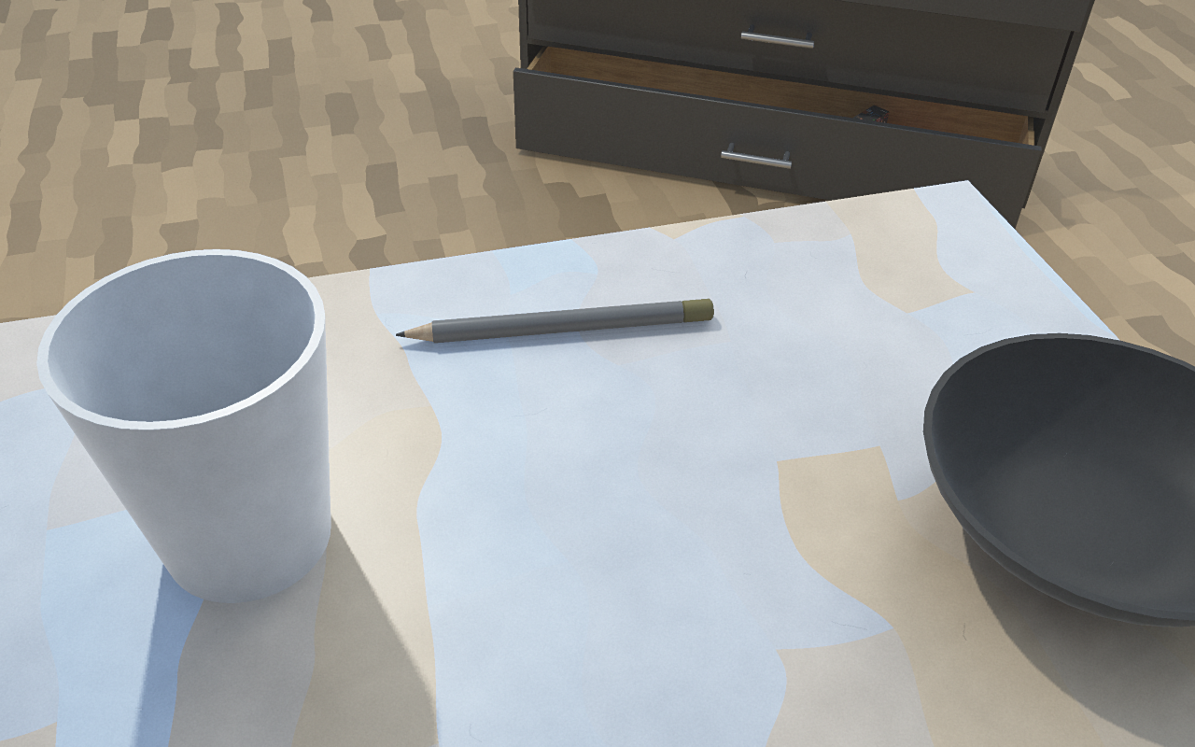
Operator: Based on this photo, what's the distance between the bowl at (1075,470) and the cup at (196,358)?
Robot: approximately 0.331 m
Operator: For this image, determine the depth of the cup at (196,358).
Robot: approximately 0.381 m
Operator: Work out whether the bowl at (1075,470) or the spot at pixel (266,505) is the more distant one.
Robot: the bowl at (1075,470)
